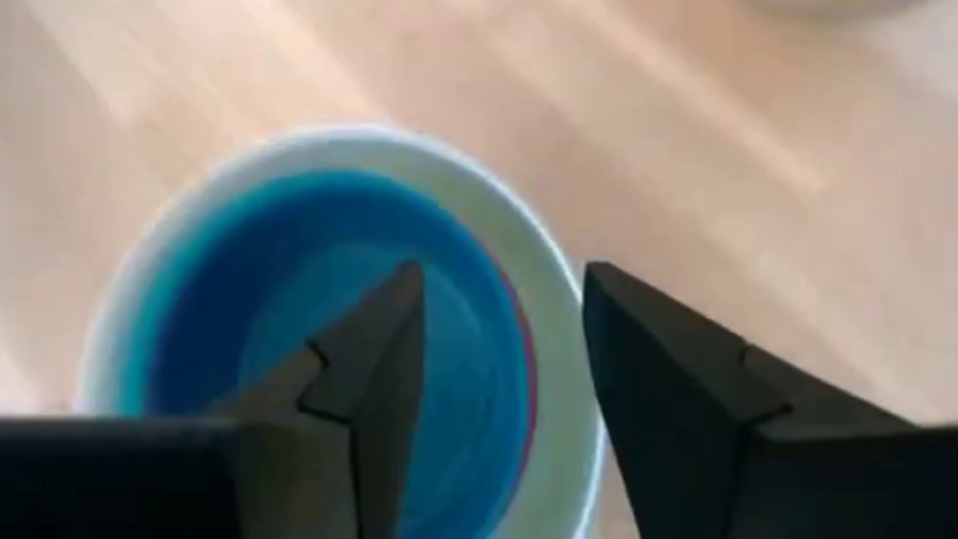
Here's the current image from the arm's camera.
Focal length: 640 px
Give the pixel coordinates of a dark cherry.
There isn't a dark cherry in this view.
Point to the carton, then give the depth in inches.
I don't see any carton in this image.
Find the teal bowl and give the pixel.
(298, 313)
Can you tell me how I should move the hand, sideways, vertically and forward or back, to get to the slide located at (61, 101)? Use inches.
The camera can't see the slide from here.
